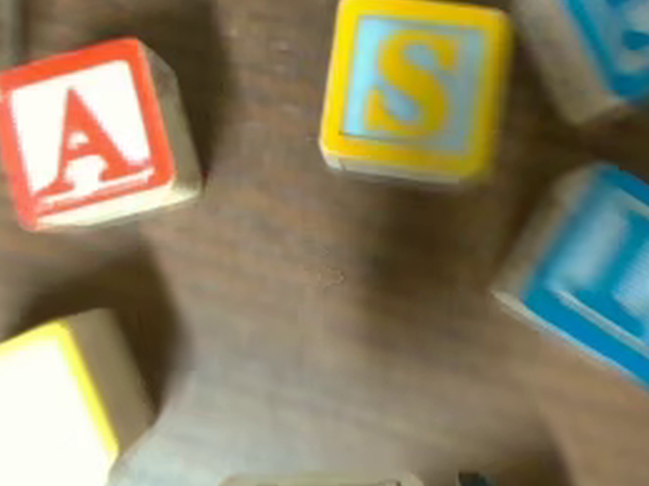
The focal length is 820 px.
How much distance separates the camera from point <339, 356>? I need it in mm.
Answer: ~179mm
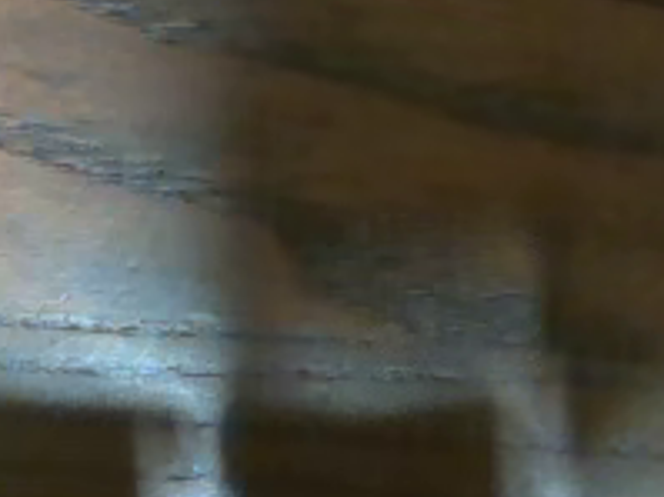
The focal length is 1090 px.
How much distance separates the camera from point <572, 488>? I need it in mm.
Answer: ~112mm
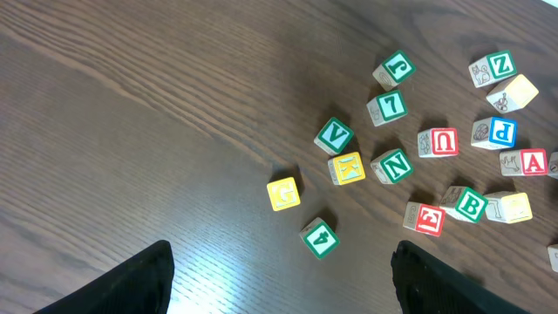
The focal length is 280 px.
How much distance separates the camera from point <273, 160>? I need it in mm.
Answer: ~335mm
